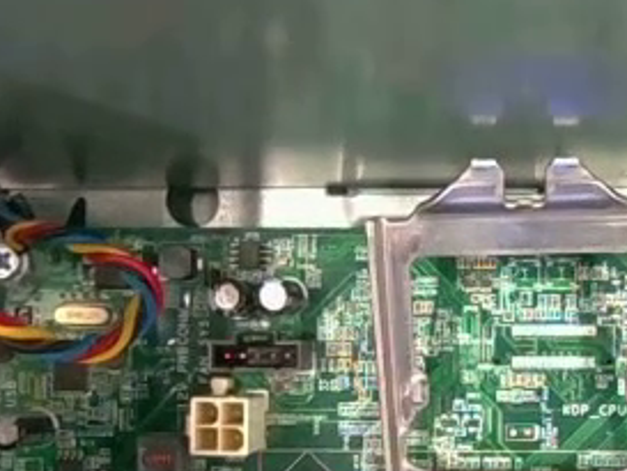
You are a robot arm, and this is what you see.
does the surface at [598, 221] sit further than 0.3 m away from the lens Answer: No
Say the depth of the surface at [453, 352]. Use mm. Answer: 162 mm
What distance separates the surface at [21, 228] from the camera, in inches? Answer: 6.1 in
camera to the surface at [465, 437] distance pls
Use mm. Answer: 159 mm
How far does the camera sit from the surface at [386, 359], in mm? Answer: 151 mm
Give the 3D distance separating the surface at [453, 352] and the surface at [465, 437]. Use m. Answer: 0.016 m
